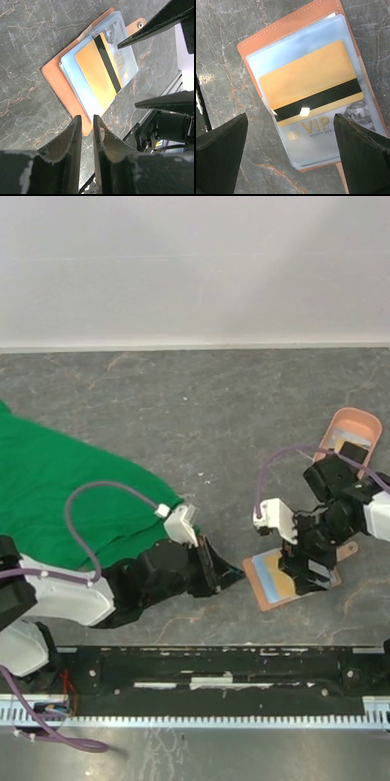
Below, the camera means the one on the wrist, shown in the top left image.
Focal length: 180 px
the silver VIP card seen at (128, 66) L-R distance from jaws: 0.061 m right
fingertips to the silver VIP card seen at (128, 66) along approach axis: 0.119 m
